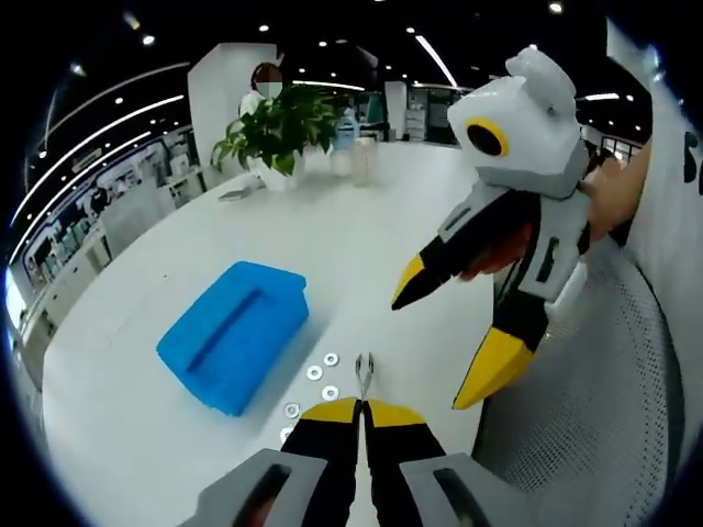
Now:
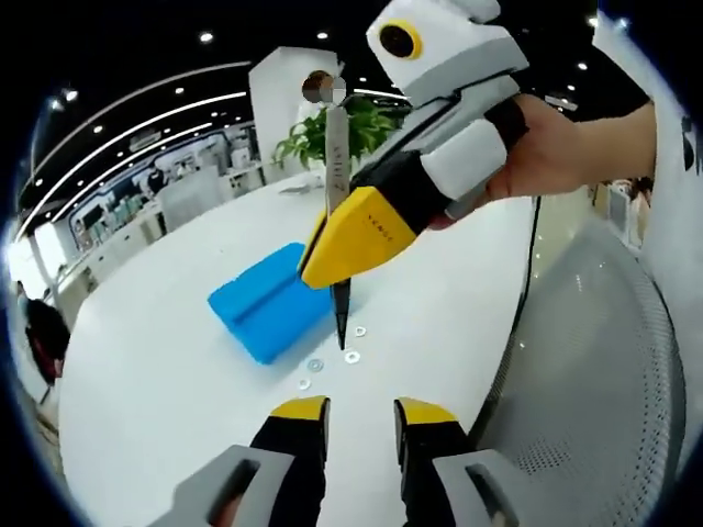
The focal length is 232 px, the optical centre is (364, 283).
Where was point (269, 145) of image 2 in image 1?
[207, 148]
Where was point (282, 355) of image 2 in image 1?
[252, 401]
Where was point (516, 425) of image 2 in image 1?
[517, 430]
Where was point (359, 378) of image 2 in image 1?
hidden
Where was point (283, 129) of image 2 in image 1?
[220, 128]
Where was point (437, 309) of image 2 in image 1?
[412, 319]
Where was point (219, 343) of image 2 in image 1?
[181, 393]
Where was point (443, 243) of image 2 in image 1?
[403, 238]
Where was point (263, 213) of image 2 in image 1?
[204, 225]
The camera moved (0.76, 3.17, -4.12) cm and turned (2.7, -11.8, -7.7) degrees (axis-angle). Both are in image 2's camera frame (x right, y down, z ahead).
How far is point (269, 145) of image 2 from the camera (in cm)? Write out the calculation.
Match in image 1: (207, 148)
Lens distortion: too large to triangulate
Depth: about 240.6 cm
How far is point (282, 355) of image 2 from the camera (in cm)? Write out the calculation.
Match in image 1: (252, 401)
Lens distortion: too large to triangulate
Depth: about 24.9 cm
